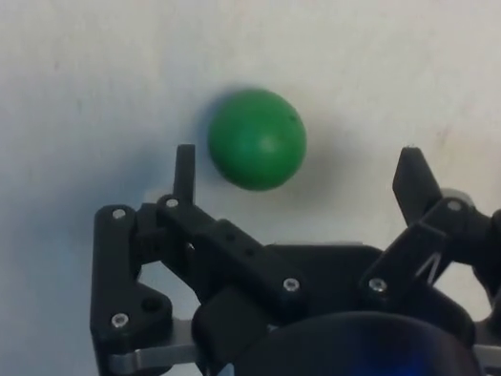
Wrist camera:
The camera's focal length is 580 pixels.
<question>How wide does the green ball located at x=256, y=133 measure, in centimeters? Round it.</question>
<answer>about 4cm</answer>
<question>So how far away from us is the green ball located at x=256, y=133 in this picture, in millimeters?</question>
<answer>about 237mm</answer>
